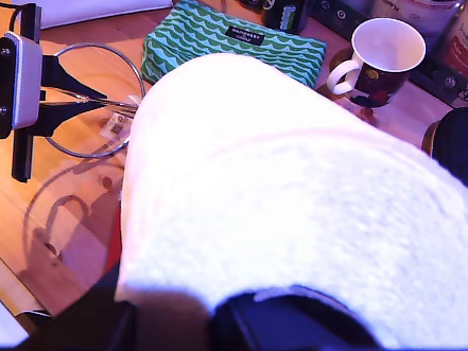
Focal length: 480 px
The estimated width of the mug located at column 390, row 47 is 6.8 cm.
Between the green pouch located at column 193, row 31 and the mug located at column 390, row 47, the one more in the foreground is the mug.
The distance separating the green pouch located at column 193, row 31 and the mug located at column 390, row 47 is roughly 24.8 cm.
